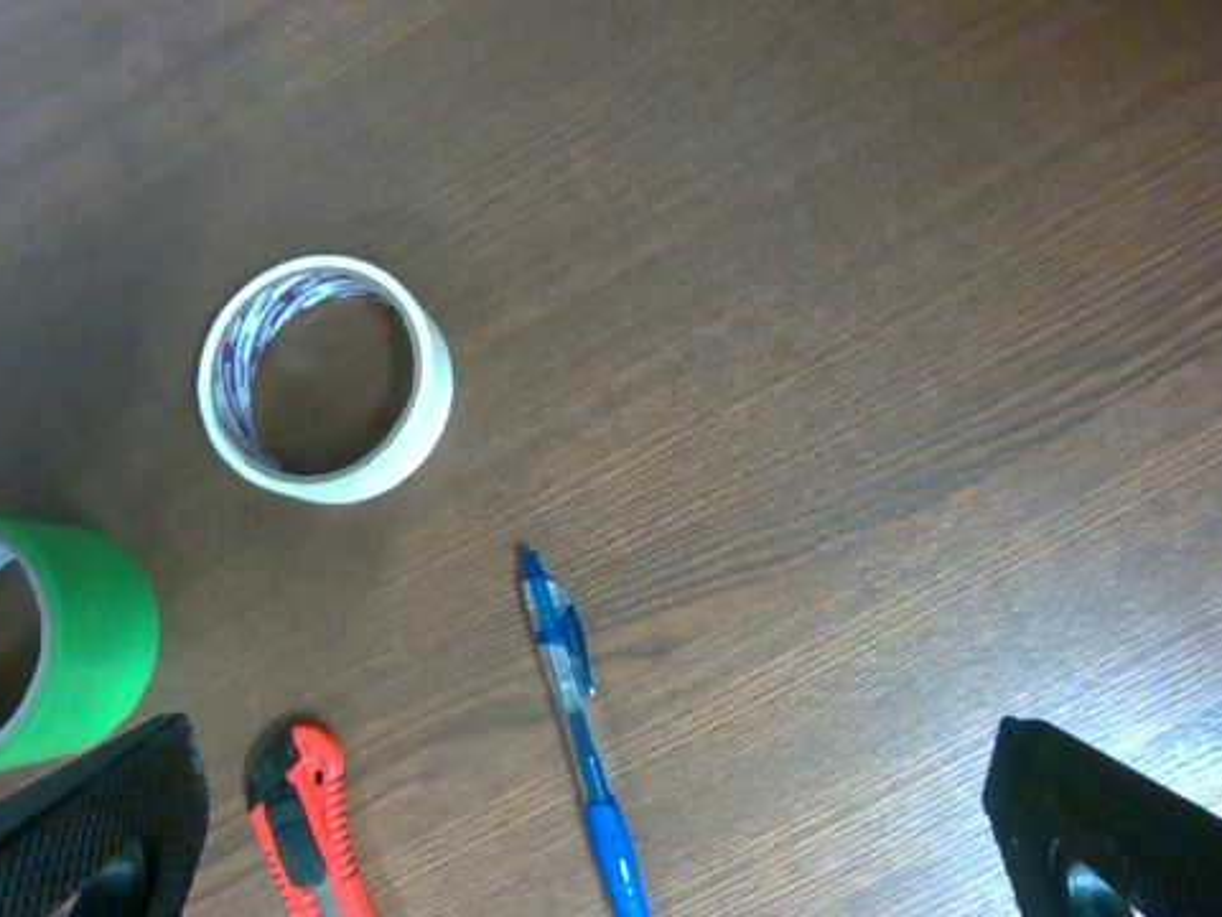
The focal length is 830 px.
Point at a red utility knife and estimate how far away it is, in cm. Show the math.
Pixel: (296, 780)
Edge pixels: (259, 835), (347, 818)
Apparent size = √((347 − 259)² + (835 − 818)²) = 90 px
Physical size ≈ 3.1 cm
Depth = focal length × physical size ÷ apparent size = 830 × 3.1 ÷ 90 = 28.6 cm
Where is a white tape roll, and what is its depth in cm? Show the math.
Pixel: (319, 278)
Edge pixels: (236, 471), (411, 296)
Apparent size = √((411 − 236)² + (471 − 296)²) = 247 px
Physical size ≈ 8.9 cm
Depth = focal length × physical size ÷ apparent size = 830 × 8.9 ÷ 247 = 29.9 cm
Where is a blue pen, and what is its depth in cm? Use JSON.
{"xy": [556, 625], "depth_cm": 29.2}
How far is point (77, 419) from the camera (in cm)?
33.6
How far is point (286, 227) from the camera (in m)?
0.340
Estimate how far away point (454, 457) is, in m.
0.314
